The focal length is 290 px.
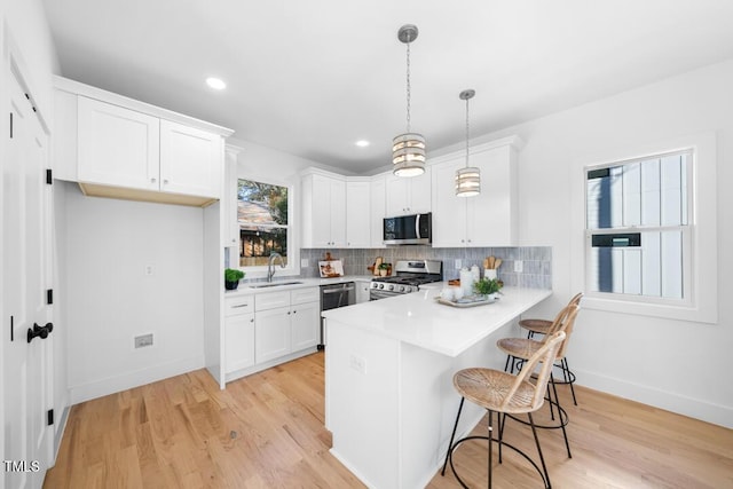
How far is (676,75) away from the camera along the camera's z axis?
233 centimetres

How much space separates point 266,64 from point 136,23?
30.3 inches

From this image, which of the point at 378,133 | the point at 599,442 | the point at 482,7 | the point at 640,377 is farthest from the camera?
the point at 378,133

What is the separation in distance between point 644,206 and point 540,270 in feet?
3.37

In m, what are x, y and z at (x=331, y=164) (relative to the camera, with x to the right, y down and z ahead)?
(-0.57, -1.30, 4.65)

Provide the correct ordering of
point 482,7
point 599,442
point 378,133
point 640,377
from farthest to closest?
point 378,133
point 640,377
point 599,442
point 482,7

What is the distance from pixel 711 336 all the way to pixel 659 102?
1.94 m

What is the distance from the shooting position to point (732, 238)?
2133 millimetres

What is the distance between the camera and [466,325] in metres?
1.62

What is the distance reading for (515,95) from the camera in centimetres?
261

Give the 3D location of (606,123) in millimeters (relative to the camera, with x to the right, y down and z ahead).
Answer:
(2243, -1135, 2676)

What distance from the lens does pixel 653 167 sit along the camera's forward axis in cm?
256

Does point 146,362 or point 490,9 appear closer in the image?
point 490,9

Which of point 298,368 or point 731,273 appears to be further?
point 298,368

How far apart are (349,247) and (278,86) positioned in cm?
242

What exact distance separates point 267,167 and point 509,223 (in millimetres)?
3057

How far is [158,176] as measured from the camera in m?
2.39

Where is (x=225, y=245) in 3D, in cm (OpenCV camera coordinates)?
(-149, 1, 302)

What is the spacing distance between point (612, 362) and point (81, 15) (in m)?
4.76

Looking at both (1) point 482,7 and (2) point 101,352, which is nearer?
(1) point 482,7

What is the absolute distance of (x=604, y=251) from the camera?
2805mm

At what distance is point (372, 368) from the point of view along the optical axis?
1599mm

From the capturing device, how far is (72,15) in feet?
5.58
